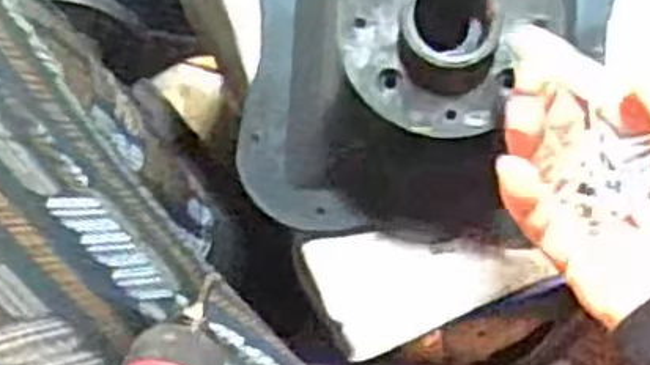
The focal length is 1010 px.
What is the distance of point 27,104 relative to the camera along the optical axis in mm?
415

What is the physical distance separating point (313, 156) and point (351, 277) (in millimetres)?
65

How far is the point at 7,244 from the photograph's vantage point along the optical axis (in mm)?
394

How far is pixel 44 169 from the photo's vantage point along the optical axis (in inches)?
16.17

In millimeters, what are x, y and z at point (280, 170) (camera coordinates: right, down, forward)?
(-21, -6, 504)

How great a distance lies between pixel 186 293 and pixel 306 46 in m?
0.134

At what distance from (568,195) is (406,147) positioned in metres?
0.136

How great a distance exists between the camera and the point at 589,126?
383mm

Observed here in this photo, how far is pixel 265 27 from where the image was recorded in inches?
20.10

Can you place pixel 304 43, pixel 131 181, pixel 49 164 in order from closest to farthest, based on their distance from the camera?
1. pixel 49 164
2. pixel 131 181
3. pixel 304 43

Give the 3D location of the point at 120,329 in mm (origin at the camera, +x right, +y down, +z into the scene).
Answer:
(-82, 59, 421)

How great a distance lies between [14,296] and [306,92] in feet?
0.574

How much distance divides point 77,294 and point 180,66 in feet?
1.333

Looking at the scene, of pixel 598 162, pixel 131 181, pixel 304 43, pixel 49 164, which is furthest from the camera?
pixel 304 43

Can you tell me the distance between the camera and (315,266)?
20.28 inches

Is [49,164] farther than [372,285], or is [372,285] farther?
[372,285]

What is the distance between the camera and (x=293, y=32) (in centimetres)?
50.4

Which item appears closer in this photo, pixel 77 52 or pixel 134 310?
pixel 134 310

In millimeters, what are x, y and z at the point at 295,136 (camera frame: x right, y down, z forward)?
(-15, -23, 502)

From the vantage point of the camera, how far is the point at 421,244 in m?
0.507

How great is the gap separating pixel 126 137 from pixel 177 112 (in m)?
0.232

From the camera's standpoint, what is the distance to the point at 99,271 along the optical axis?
1.378ft

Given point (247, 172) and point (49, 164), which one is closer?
point (49, 164)
